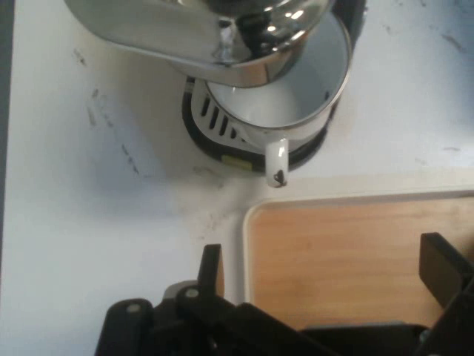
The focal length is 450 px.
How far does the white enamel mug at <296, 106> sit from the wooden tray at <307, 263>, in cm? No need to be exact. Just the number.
13
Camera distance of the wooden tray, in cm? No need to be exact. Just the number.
33
